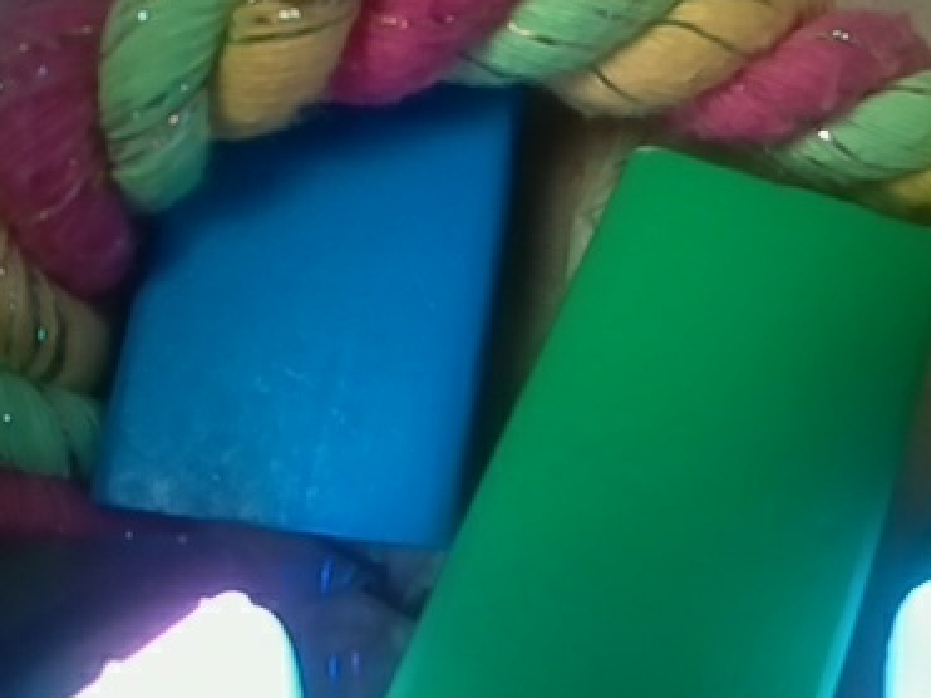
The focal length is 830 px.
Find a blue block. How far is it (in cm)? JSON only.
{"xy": [309, 327], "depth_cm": 7.5}
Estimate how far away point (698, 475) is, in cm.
7.0
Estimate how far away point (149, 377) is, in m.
0.074
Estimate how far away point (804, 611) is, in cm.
6.7
